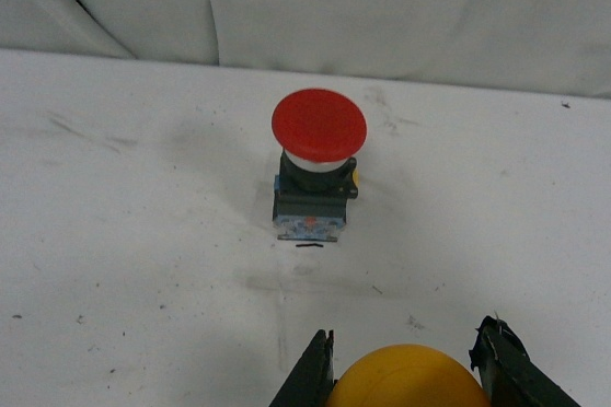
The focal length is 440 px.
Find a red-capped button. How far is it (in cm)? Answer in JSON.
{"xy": [320, 127], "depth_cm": 17.3}
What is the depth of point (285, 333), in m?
0.206
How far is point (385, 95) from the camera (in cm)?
29.4
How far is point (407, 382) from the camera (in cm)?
8.0
